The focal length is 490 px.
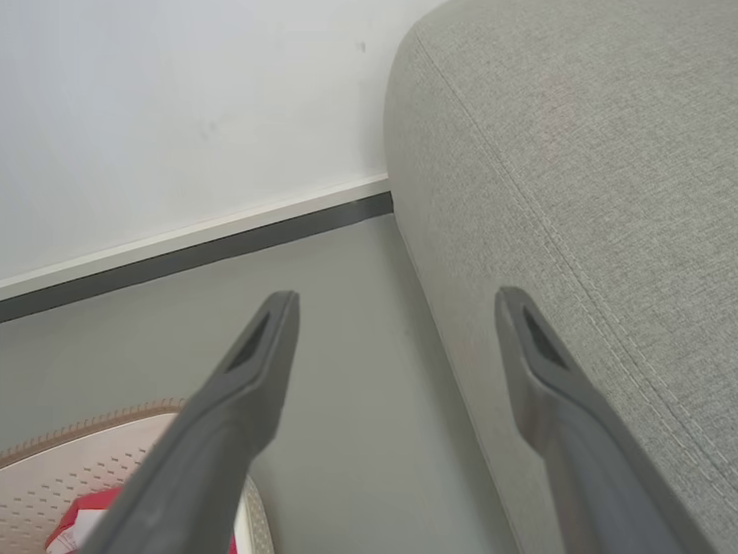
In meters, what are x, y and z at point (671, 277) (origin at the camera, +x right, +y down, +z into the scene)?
(0.129, 0.000, 0.198)

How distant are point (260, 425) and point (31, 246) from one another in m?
0.712

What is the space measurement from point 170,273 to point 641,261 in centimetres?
66.2

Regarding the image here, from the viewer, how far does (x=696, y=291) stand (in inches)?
7.48

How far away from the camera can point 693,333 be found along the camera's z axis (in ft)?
0.600

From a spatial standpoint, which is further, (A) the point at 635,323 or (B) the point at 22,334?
(B) the point at 22,334

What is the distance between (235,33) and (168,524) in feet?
1.867

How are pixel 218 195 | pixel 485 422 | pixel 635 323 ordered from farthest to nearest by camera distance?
1. pixel 218 195
2. pixel 485 422
3. pixel 635 323

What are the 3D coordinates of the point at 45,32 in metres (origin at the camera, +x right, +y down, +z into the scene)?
(-0.321, -0.243, 0.506)

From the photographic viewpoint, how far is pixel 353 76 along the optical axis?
0.594m

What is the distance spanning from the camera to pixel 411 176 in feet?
1.359

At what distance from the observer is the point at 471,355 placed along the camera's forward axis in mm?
312

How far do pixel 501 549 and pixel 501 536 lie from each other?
0.011 m

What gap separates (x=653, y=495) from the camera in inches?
2.48

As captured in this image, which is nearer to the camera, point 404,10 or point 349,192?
point 404,10

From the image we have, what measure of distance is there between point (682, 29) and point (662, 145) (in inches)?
4.35

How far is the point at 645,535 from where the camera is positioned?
0.193 ft

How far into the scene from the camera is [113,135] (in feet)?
1.935

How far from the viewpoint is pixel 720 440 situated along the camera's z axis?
0.163m

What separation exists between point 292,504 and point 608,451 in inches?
18.87

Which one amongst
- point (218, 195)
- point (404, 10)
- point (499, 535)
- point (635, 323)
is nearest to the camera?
point (635, 323)

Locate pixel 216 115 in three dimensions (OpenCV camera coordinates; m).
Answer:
(-0.179, -0.190, 0.597)
